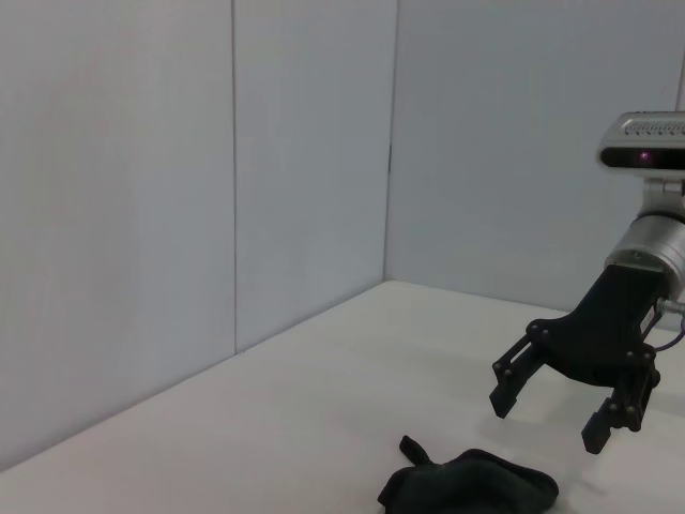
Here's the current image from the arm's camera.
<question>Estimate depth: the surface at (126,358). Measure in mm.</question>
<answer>615 mm</answer>
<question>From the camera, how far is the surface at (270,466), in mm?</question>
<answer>541 mm</answer>
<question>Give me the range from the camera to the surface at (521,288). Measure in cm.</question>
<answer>98.7 cm</answer>
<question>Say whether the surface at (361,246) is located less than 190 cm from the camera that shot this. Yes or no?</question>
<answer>Yes</answer>
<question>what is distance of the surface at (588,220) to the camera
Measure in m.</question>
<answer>0.915 m</answer>
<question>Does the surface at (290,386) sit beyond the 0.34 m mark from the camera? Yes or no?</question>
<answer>Yes</answer>
